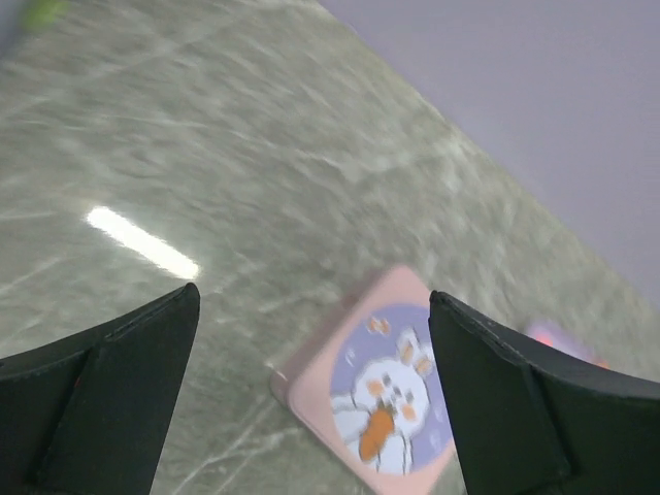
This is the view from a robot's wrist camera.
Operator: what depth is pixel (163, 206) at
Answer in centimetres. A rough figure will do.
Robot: The camera is 39 centimetres from pixel (163, 206).
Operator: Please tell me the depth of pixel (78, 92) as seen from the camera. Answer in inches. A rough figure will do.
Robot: About 14 inches from the camera.
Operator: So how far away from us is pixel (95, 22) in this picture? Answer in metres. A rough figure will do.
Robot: Roughly 0.38 metres from the viewpoint.
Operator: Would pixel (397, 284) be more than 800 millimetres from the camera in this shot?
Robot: No.
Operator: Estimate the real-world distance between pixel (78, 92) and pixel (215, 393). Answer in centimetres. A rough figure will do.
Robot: ~31 centimetres
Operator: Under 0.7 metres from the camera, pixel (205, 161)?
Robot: Yes.
